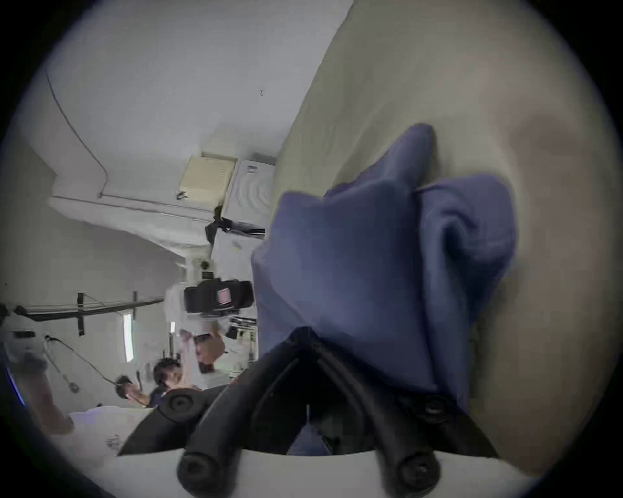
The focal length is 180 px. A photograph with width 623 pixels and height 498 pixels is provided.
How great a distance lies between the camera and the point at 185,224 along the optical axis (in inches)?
74.08

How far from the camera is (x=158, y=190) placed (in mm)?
1809

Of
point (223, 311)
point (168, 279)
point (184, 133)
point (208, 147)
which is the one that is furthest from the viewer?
point (168, 279)

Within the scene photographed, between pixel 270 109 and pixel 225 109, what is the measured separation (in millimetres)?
325

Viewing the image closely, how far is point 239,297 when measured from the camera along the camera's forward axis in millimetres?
225

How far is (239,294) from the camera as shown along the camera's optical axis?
0.739ft

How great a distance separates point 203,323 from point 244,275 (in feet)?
3.176

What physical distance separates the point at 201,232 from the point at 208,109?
4.617 feet

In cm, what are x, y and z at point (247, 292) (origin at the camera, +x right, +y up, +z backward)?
(-8.4, -5.7, -22.8)

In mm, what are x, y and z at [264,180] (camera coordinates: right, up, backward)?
(-372, 549, -1367)

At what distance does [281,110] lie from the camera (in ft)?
3.236

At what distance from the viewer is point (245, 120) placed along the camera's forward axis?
42.40 inches

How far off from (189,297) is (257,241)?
1039mm

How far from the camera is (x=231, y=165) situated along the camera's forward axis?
4.797 ft

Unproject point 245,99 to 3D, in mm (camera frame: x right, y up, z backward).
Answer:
(-427, 974, -886)

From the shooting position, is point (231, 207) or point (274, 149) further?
point (274, 149)

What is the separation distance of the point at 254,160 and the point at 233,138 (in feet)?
1.022

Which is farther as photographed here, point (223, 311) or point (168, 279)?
point (168, 279)

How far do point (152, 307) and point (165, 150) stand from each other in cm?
242.9

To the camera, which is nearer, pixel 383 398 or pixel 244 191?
pixel 383 398

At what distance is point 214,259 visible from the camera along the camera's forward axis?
3.753 feet

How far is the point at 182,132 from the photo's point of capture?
3.603ft

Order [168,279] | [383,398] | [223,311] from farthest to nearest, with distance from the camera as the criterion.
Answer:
[168,279] > [223,311] > [383,398]
